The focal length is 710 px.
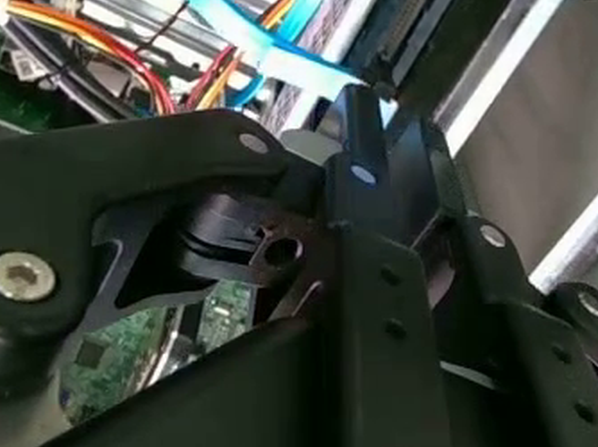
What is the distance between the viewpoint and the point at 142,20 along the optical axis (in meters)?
0.328

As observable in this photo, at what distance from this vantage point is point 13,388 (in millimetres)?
72

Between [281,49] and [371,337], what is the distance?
9.9 centimetres

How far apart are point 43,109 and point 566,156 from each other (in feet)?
0.728

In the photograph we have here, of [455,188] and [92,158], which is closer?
[92,158]

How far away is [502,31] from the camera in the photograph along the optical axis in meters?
0.170

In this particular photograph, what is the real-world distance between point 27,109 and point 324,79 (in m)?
0.195

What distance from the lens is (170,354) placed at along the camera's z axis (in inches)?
13.10

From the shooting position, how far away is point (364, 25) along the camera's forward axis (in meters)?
0.177

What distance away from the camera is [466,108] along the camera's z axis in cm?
18.1

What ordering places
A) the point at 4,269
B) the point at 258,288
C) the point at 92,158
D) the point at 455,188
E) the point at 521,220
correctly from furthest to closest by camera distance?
the point at 521,220 > the point at 455,188 > the point at 258,288 > the point at 92,158 > the point at 4,269

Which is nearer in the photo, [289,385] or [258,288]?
[289,385]

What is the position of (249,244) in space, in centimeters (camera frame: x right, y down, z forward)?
(-0.8, 0.3, 11.1)

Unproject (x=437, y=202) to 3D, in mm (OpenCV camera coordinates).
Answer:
(26, -4, 129)

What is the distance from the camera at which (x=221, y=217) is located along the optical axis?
0.353 ft

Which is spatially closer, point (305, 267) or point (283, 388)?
point (283, 388)

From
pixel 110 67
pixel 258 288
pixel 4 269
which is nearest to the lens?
pixel 4 269

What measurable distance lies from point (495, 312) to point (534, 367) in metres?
0.014

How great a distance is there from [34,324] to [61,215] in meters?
0.017

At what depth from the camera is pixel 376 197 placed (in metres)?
0.115

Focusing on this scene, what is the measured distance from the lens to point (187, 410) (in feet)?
0.236

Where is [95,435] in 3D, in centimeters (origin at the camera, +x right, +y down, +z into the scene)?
(-1.8, 1.9, 6.6)

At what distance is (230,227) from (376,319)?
0.034m
